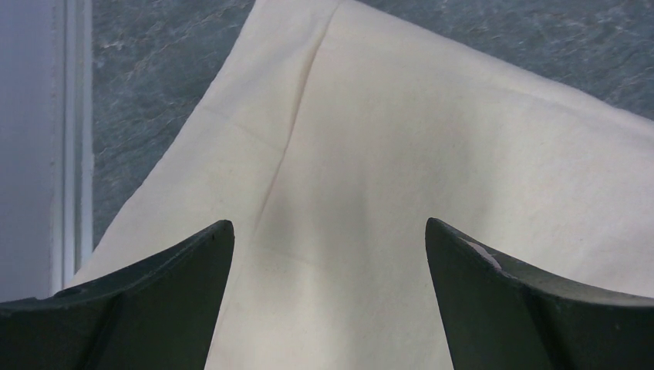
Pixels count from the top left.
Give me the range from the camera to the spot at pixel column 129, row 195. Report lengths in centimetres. 30.8 centimetres
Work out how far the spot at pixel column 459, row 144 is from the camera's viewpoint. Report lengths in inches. 8.0 inches
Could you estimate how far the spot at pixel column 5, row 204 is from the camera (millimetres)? 302 millimetres
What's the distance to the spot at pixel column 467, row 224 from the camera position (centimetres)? 20.7 centimetres
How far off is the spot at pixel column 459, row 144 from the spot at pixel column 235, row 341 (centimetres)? 19.2 centimetres
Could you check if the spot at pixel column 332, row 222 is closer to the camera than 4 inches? nope
